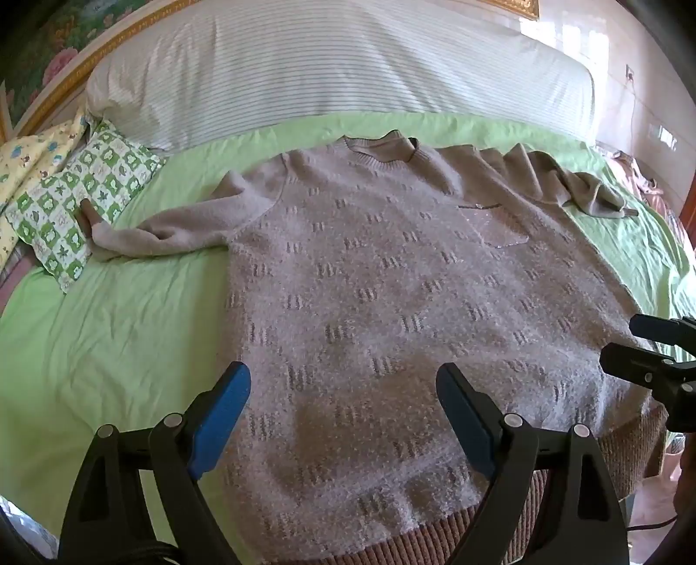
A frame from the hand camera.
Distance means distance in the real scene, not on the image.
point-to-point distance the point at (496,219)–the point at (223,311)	37 cm
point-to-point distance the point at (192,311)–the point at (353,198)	26 cm
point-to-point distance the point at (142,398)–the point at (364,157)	48 cm
